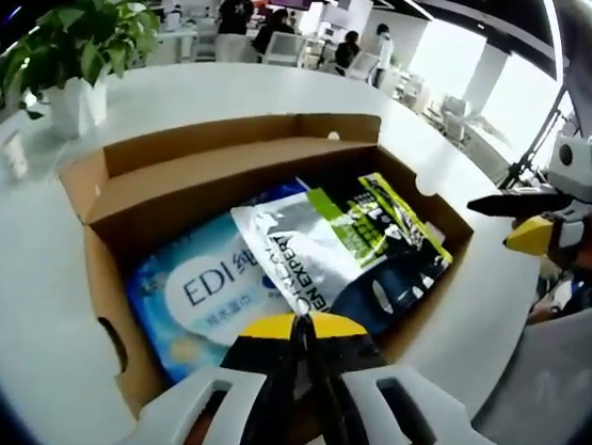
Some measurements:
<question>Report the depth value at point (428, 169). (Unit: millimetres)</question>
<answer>458 millimetres</answer>
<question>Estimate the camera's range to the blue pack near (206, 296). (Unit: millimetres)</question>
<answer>136 millimetres</answer>
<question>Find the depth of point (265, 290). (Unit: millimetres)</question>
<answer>141 millimetres</answer>
